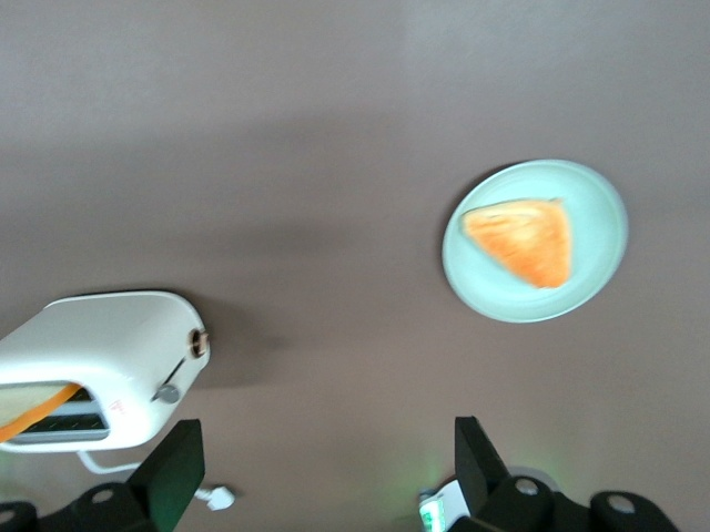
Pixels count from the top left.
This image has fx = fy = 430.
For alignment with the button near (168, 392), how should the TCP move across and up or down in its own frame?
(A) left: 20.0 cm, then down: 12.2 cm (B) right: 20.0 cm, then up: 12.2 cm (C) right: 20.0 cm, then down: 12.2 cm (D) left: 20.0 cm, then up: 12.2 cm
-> A
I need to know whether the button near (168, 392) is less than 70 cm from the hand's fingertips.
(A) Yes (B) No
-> A
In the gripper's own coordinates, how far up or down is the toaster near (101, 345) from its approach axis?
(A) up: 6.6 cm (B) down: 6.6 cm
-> B
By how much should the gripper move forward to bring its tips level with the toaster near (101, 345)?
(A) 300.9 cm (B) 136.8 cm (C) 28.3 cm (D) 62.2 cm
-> C
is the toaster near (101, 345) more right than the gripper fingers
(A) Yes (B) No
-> B
